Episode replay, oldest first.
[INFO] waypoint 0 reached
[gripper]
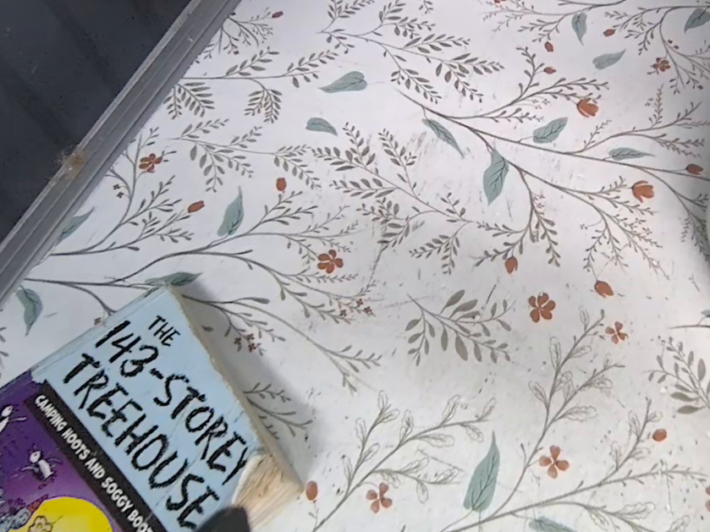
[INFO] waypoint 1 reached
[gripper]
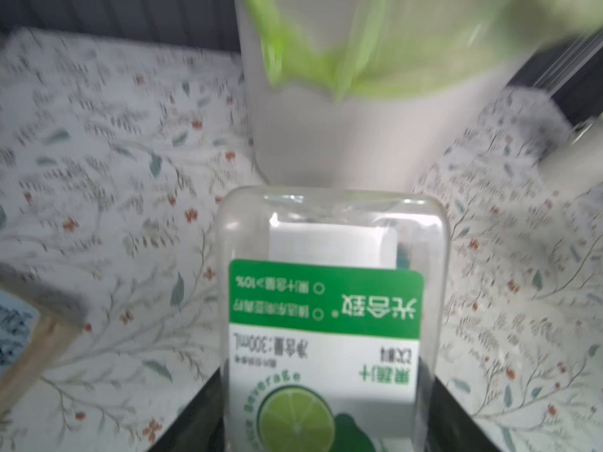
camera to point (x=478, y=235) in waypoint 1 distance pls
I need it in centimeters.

38.3 cm

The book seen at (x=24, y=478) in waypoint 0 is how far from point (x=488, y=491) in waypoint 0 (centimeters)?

20.4 cm

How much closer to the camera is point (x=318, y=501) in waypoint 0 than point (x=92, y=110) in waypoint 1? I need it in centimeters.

8.8 cm

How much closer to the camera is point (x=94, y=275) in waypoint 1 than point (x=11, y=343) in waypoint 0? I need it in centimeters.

8.1 cm

